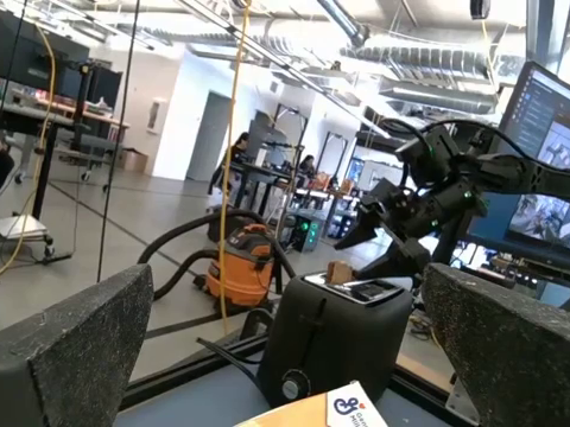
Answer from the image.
Q: Compute the depth of point (235, 324) in camera coordinates. Answer in a sentence.
A: It's 2.52 meters away.
Q: whats closer to the camera point (63, 87) or point (299, 211)
Tell me briefly.
A: Point (63, 87).
Q: need distance point (299, 211) to point (283, 142)
Tell me briefly.
A: Around 0.92 meters.
